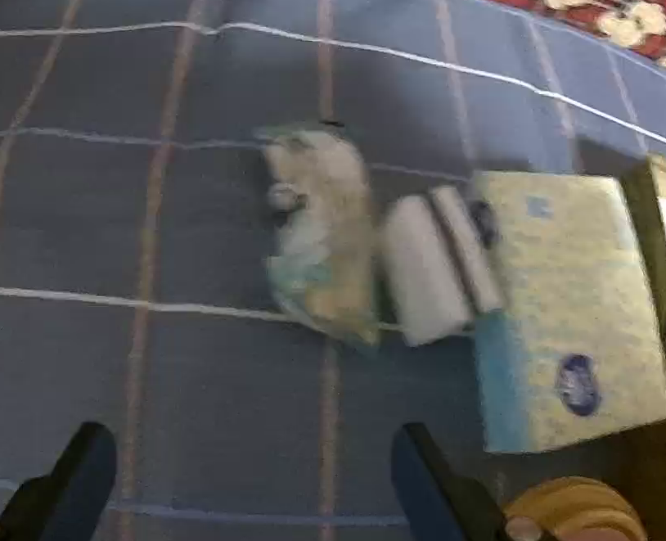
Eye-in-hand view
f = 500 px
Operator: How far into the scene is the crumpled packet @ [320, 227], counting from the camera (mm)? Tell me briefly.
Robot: Seen from the camera, the crumpled packet @ [320, 227] lies at a depth of 222 mm.
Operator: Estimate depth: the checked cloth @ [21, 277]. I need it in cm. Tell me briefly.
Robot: Seen from the camera, the checked cloth @ [21, 277] lies at a depth of 21.0 cm.
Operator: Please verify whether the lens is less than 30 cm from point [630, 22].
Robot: No
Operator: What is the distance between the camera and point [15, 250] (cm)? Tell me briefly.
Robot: Relative to the camera, point [15, 250] sits at a depth of 21.3 cm.
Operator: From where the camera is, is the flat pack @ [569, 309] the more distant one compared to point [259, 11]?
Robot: No
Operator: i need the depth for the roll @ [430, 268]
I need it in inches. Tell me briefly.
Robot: The roll @ [430, 268] has a depth from the camera of 7.9 in.
